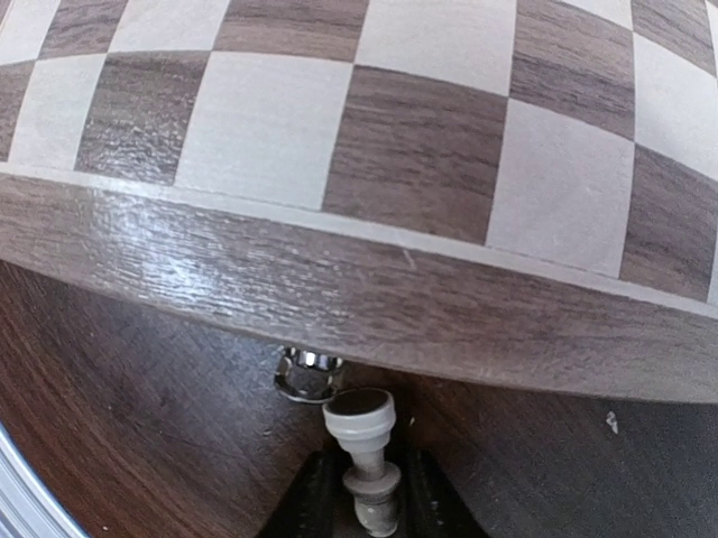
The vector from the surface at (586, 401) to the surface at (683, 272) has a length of 0.05m.
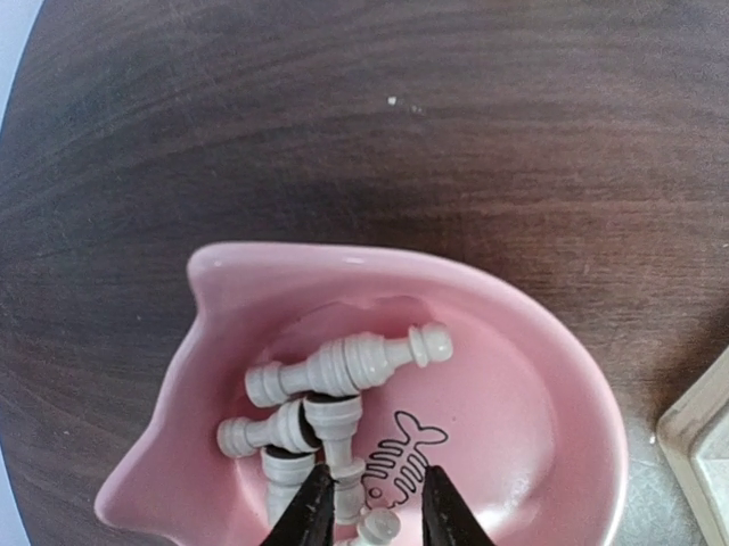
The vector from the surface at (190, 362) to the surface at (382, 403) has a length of 0.06m.
